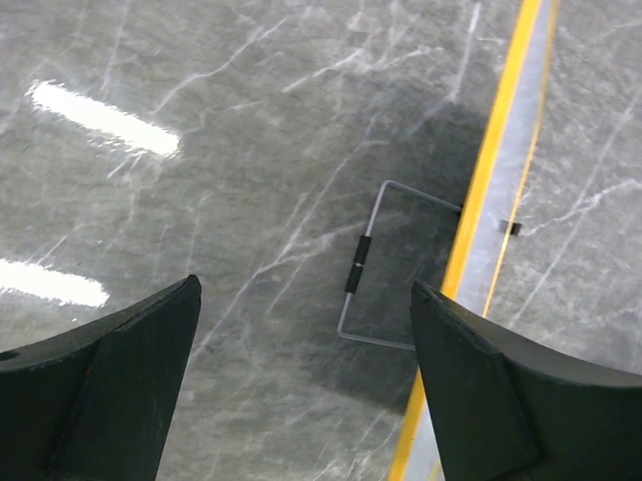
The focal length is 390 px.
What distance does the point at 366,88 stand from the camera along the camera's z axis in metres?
0.347

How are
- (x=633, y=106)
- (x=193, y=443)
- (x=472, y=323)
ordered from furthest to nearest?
(x=633, y=106), (x=193, y=443), (x=472, y=323)

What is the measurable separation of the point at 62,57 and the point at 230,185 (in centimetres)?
13.7

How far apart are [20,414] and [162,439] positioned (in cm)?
6.1

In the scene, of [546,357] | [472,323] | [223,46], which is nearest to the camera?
[546,357]

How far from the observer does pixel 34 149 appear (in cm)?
25.7

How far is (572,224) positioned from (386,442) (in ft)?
1.134

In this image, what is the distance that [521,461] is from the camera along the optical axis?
0.233 ft

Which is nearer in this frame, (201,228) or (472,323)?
(472,323)

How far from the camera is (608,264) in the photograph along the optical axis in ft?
1.728

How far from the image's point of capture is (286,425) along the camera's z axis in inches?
14.22

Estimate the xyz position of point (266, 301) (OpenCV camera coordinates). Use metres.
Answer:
(-0.046, 0.050, 0.337)

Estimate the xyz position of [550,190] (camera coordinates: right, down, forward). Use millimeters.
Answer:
(272, -62, 460)

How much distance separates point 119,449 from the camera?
0.306ft

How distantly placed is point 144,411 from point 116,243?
21.0cm

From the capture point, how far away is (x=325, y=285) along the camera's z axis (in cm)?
35.8

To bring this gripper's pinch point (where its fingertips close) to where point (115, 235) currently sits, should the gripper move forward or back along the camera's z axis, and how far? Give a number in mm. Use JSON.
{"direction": "forward", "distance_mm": 134}

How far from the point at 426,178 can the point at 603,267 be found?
32.2cm

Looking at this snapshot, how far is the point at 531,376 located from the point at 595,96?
54.1 cm

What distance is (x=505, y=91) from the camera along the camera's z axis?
163 millimetres

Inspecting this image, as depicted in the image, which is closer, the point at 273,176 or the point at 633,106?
the point at 273,176

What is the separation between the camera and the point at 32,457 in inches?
2.72

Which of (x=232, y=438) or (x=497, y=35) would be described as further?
(x=497, y=35)

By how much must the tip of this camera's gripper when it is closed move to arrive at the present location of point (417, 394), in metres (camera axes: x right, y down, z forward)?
(0.048, 0.047, 0.017)

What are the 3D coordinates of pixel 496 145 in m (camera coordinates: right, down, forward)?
(0.073, -0.041, 0.162)

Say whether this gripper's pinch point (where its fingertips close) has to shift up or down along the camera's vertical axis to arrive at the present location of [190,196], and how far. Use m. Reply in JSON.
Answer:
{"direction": "up", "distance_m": 0.053}

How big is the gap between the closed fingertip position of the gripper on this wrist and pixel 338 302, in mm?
220
